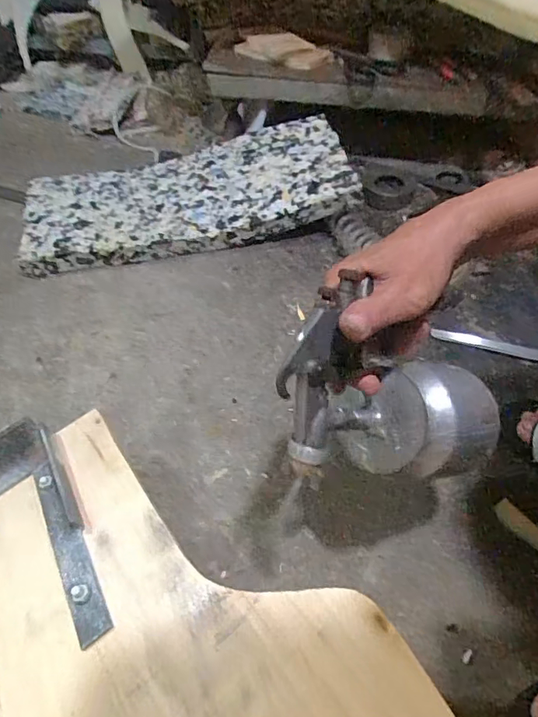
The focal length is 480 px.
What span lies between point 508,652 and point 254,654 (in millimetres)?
277

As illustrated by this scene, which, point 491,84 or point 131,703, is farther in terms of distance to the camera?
point 491,84

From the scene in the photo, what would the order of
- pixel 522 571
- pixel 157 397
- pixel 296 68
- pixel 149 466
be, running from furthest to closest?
pixel 296 68
pixel 157 397
pixel 149 466
pixel 522 571

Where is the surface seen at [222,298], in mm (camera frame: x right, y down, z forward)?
(-76, -99, 783)

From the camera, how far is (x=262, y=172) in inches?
35.45

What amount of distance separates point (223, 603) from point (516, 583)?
32.2cm

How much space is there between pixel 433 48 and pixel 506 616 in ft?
3.009

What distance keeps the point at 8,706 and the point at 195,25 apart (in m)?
1.310

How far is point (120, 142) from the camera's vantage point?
1150 mm

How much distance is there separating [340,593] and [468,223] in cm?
26.7

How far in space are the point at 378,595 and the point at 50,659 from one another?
30.1cm

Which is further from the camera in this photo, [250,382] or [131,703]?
[250,382]

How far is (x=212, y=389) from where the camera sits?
0.662 m

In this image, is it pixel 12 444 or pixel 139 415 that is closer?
pixel 12 444

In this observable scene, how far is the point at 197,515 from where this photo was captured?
538 mm

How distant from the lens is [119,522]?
0.421 meters

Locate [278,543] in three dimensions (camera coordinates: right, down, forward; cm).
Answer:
(1.1, 20.1, 51.9)

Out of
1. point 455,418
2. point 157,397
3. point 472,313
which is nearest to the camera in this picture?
point 455,418

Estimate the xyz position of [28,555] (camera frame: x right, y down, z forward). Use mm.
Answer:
(-215, 176, 427)

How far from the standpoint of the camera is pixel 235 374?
0.679 meters

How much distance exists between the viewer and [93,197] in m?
0.917

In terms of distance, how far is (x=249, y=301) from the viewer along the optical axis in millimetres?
776

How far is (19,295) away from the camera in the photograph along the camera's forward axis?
0.798 m
